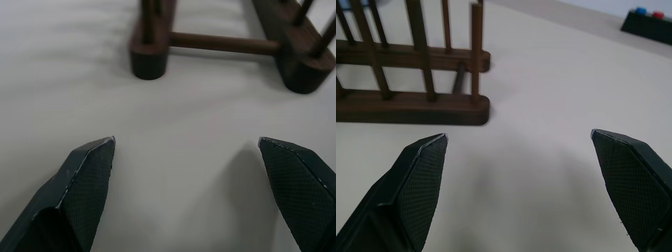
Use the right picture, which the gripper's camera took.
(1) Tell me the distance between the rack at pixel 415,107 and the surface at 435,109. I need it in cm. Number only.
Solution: 1.8
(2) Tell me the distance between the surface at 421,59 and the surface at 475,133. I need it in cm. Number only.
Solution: 7.4
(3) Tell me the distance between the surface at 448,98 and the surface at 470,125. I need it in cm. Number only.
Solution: 3.3
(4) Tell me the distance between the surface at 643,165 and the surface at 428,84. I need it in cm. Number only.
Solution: 16.2
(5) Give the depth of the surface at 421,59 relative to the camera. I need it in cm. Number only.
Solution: 16.3
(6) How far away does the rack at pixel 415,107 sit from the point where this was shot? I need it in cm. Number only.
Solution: 18.0
